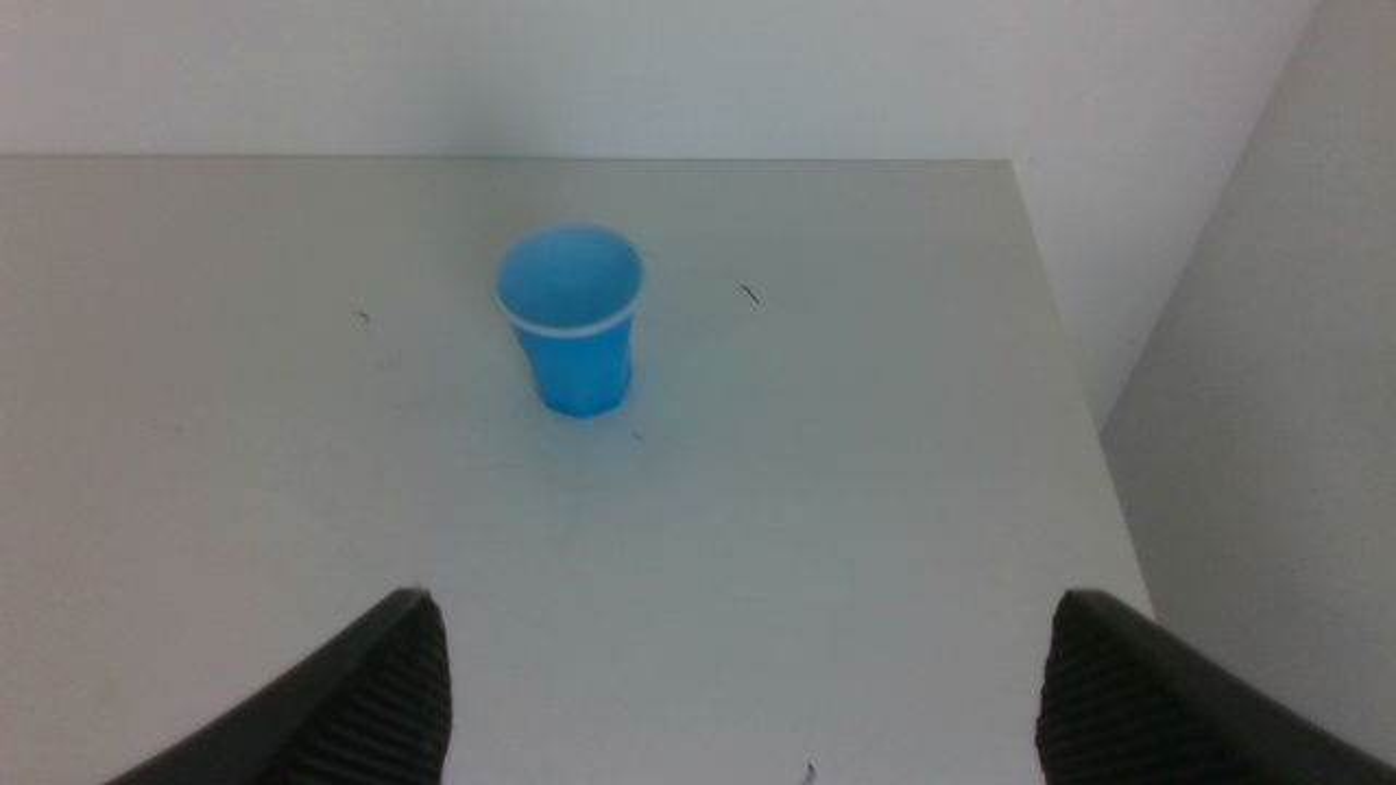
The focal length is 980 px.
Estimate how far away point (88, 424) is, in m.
0.49
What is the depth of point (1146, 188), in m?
0.64
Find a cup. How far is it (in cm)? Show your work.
Pixel: (570, 275)
Opposite edges: (553, 409), (575, 225)
Span in the image = √((575 - 553)² + (409 - 225)²) = 185 px
Physical span ≈ 9.0 cm
Depth = focal length × physical span / span in the image = 980 × 9.0 / 185 = 47.7 cm
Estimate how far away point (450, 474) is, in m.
0.47
